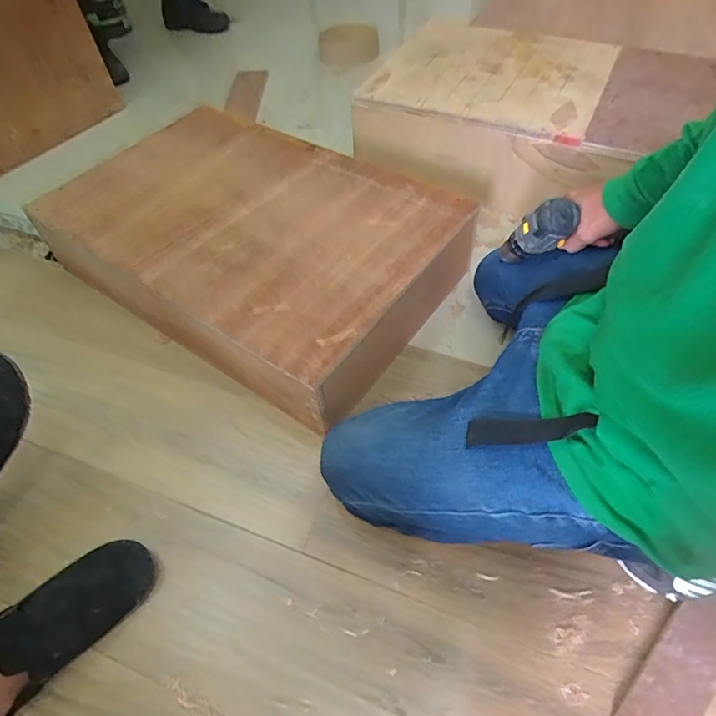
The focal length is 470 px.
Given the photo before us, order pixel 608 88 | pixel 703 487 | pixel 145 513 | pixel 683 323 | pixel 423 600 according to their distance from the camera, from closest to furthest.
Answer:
1. pixel 703 487
2. pixel 683 323
3. pixel 423 600
4. pixel 145 513
5. pixel 608 88

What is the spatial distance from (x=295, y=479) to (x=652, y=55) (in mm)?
1205

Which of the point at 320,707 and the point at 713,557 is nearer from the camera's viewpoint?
the point at 713,557

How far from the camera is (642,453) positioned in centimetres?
37.3

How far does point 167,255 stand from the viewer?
83.6 centimetres

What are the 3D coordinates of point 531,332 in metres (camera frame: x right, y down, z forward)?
(0.220, -0.032, 0.599)

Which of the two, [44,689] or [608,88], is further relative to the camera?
[608,88]

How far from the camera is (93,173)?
100.0 centimetres

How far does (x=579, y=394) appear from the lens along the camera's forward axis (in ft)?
1.532

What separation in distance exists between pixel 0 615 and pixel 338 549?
1.436ft

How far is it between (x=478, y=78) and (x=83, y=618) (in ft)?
4.049

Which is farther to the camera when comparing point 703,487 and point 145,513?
point 145,513

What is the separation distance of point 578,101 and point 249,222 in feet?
2.398

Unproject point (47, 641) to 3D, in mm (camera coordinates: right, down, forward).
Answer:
(-375, 341, 567)

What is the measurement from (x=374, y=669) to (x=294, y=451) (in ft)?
1.061

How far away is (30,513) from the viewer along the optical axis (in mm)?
723

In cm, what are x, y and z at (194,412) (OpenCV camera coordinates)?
(-28.7, 9.6, 82.4)

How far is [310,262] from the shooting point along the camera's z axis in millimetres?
796

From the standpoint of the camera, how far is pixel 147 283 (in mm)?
807

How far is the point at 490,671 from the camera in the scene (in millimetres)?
575

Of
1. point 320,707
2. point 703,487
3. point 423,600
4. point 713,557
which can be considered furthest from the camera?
point 423,600

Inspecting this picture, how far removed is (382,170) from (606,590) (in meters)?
0.807

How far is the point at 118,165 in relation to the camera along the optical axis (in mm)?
995
